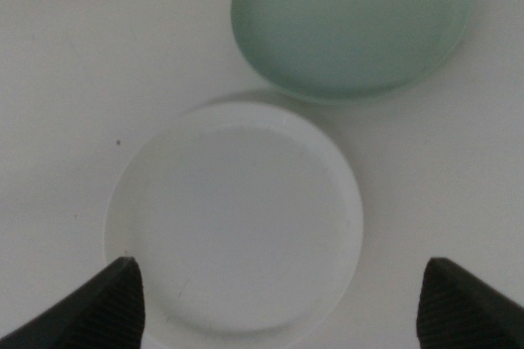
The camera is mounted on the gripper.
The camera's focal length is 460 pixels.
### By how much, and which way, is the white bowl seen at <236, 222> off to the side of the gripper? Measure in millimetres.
Left 21 mm

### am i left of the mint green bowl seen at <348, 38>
Yes

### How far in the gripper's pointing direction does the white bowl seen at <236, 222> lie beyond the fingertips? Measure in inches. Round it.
Around 8 in

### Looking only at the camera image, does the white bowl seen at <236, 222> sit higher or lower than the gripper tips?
Higher

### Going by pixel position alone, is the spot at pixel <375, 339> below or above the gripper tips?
Below

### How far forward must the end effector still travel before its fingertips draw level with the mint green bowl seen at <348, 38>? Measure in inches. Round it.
Around 11 in

